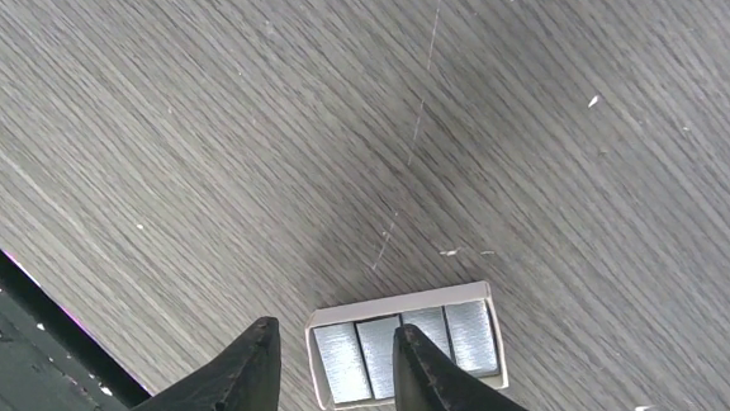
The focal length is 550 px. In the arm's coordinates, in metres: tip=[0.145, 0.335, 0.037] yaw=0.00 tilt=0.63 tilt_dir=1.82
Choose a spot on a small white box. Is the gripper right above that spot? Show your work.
Small white box: pixel (469, 293)
Where the gripper would land: (345, 314)
Gap right in the image ≈ 0.036 m
Gap up in the image ≈ 0.007 m
Image right, in the arm's axes = (cos(yaw), sin(yaw)) = (cos(0.00), sin(0.00)) = (1.000, 0.000)
Image up, in the arm's axes = (-sin(yaw), cos(yaw)) = (0.000, 1.000)
Move = gap right × image right + gap up × image up = 0.036 × (1.000, 0.000) + 0.007 × (0.000, 1.000) = (0.036, 0.007) m
New position = tip + move = (0.145, 0.335) + (0.036, 0.007) = (0.181, 0.342) m
Length of the move = √(0.036² + 0.007²) = 0.037 m
Lined up (within 0.02 m)? 0.037 ≥ 0.02, so no
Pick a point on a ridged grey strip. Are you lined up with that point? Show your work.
Ridged grey strip: pixel (335, 338)
Where the gripper would land: (345, 314)
Gap right in the image ≈ -0.003 m
Gap up in the image ≈ -0.008 m
Image right, in the arm's axes = (cos(yaw), sin(yaw)) = (cos(0.00), sin(0.00)) = (1.000, 0.000)
Image up, in the arm's axes = (-sin(yaw), cos(yaw)) = (0.000, 1.000)
Move = gap right × image right + gap up × image up = -0.003 × (1.000, 0.000) + (-0.008) × (0.000, 1.000) = (-0.003, -0.008) m
New position = tip + move = (0.145, 0.335) + (-0.003, -0.008) = (0.142, 0.327) m
Length of the move = √((-0.003)² + (-0.008)²) = 0.009 m
Lined up (within 0.02 m)? 0.009 < 0.02, so yes
